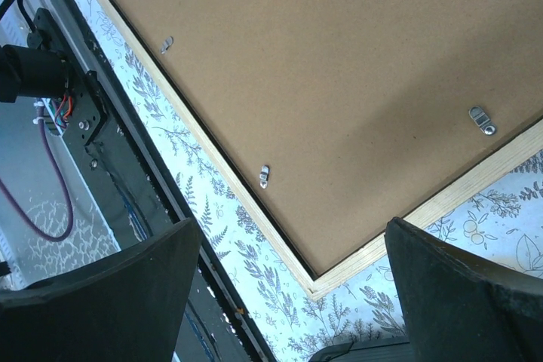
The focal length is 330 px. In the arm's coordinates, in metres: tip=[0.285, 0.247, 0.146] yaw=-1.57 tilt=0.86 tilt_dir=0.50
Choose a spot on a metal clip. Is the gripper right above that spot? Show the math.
Metal clip: pixel (480, 117)
Spot straight below the gripper: (374, 185)
Offset right in the image ≈ 0.073 m
Offset up in the image ≈ 0.052 m
Image right, in the arm's axes = (cos(yaw), sin(yaw)) = (cos(-1.57), sin(-1.57)) = (0.001, -1.000)
Image up, in the arm's axes = (-sin(yaw), cos(yaw)) = (1.000, 0.001)
Move = offset right × image right + offset up × image up = 0.073 × (0.001, -1.000) + 0.052 × (1.000, 0.001) = (0.052, -0.073) m
Goal = tip + move = (0.285, 0.247) + (0.052, -0.073) = (0.337, 0.174) m
Distance to move = √(0.052² + (-0.073)²) = 0.090 m
Lined up (within 0.02 m)? 0.090 ≥ 0.02, so no
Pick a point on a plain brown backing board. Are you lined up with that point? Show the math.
Plain brown backing board: pixel (331, 87)
Spot straight below the gripper: (374, 185)
Offset right in the image ≈ -0.039 m
Offset up in the image ≈ 0.081 m
Image right, in the arm's axes = (cos(yaw), sin(yaw)) = (cos(-1.57), sin(-1.57)) = (0.001, -1.000)
Image up, in the arm's axes = (-sin(yaw), cos(yaw)) = (1.000, 0.001)
Move = offset right × image right + offset up × image up = -0.039 × (0.001, -1.000) + 0.081 × (1.000, 0.001) = (0.081, 0.039) m
Goal = tip + move = (0.285, 0.247) + (0.081, 0.039) = (0.366, 0.286) m
Distance to move = √(0.081² + 0.039²) = 0.090 m
Lined up (within 0.02 m)? 0.090 ≥ 0.02, so no
